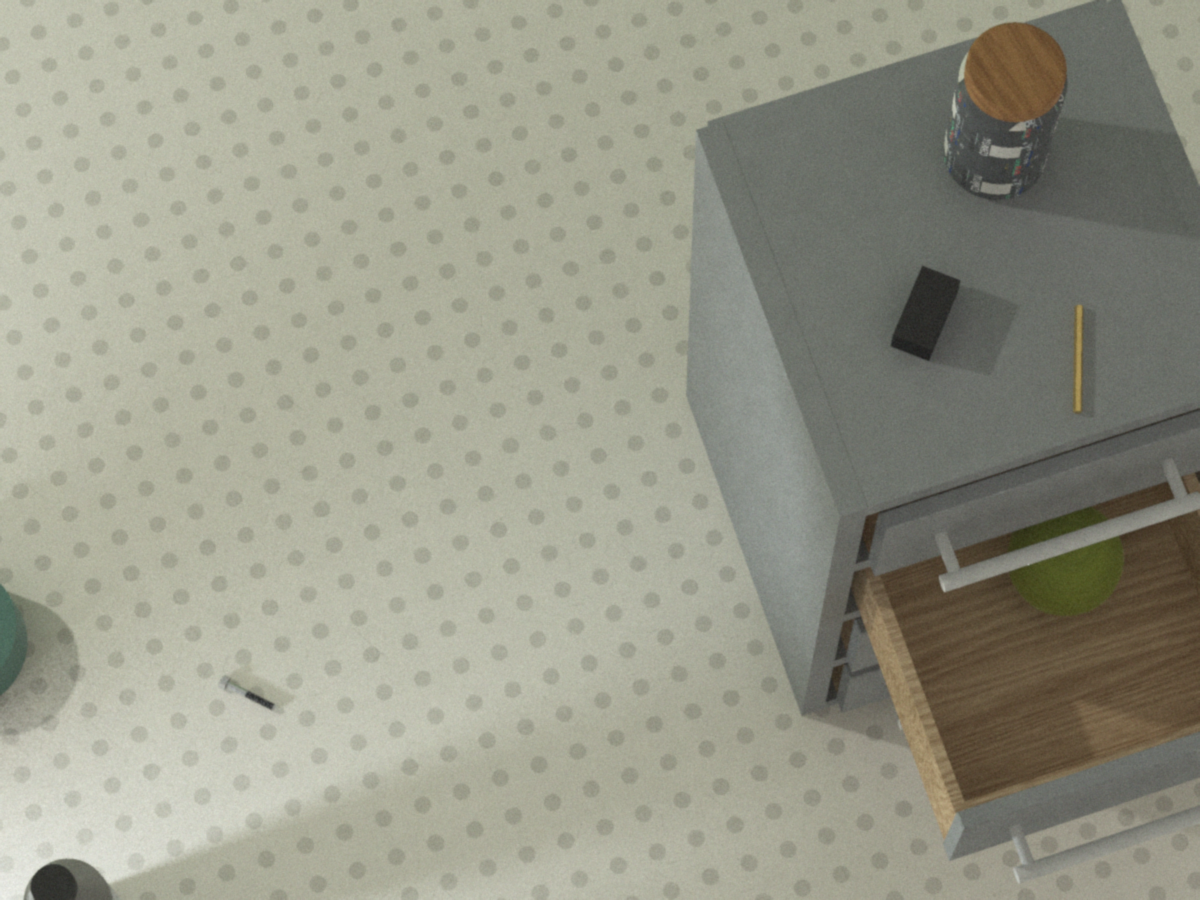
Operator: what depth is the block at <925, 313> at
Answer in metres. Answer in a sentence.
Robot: The block at <925, 313> sits about 2.01 meters away.
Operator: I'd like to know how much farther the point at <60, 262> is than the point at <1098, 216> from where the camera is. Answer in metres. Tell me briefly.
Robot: 0.54 meters behind.
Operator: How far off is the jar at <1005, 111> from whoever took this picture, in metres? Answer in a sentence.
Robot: The jar at <1005, 111> sits about 1.93 meters away.
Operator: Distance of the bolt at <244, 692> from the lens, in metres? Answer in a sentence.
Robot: Its depth is about 2.48 meters.
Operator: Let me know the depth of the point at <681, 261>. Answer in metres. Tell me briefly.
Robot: Around 2.59 meters.
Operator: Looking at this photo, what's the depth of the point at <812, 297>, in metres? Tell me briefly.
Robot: About 2.04 meters.
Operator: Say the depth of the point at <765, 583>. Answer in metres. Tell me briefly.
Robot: About 2.44 meters from the camera.
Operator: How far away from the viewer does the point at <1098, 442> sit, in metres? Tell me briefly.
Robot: Roughly 2.03 meters.
